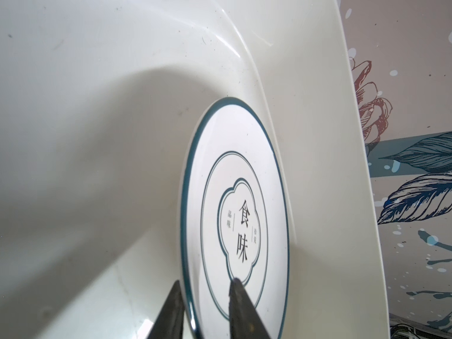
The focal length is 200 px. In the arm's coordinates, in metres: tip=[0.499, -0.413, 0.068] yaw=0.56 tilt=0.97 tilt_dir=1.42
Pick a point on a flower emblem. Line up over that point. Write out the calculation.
Flower emblem: at (234, 222)
Where the gripper would land: (159, 274)
Offset right in the picture ≈ 0.052 m
Offset up in the picture ≈ 0.029 m
Picture right, in the arm's axes = (cos(yaw), sin(yaw)) = (cos(0.56), sin(0.56)) = (0.847, 0.531)
Picture up, in the arm's axes = (-sin(yaw), cos(yaw)) = (-0.531, 0.847)
Move = offset right × picture right + offset up × picture up = 0.052 × (0.847, 0.531) + 0.029 × (-0.531, 0.847) = (0.029, 0.052) m
New position = tip + move = (0.499, -0.413) + (0.029, 0.052) = (0.528, -0.361) m
Distance to move = √(0.029² + 0.052²) = 0.060 m
Already lined up (within 0.02 m)? 0.060 ≥ 0.02, so no
